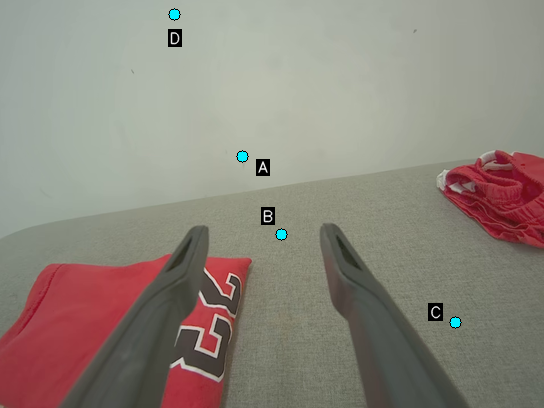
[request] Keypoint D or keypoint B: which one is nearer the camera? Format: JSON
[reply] {"estimate": "keypoint B"}
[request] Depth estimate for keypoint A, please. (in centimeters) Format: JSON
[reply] {"estimate_cm": 67}
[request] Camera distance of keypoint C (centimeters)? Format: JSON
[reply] {"estimate_cm": 20}
